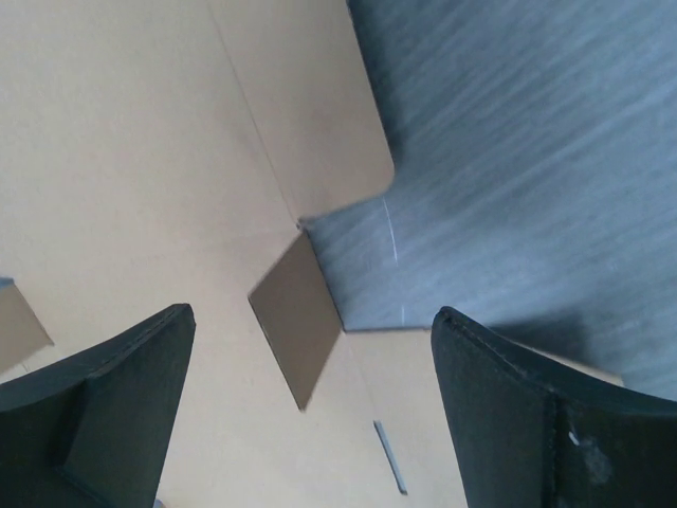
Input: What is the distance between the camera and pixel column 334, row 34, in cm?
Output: about 16.4 centimeters
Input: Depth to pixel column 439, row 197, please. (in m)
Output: about 0.179 meters
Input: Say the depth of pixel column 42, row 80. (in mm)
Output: about 222 millimeters
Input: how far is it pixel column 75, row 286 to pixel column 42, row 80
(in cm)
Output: about 13.6 centimeters
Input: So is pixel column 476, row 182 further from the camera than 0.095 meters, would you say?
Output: yep
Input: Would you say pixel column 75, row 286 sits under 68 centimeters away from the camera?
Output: yep
